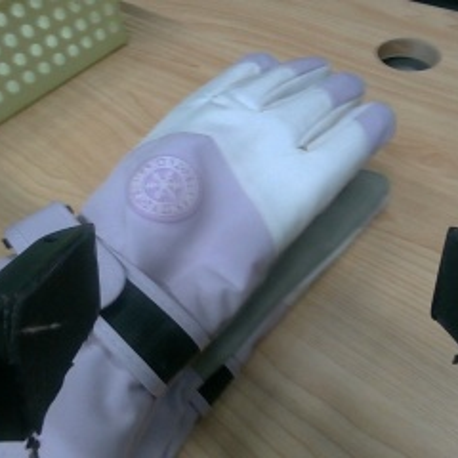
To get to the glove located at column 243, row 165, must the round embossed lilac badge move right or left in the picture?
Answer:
Right.
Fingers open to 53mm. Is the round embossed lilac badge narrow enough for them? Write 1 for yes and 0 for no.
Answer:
1
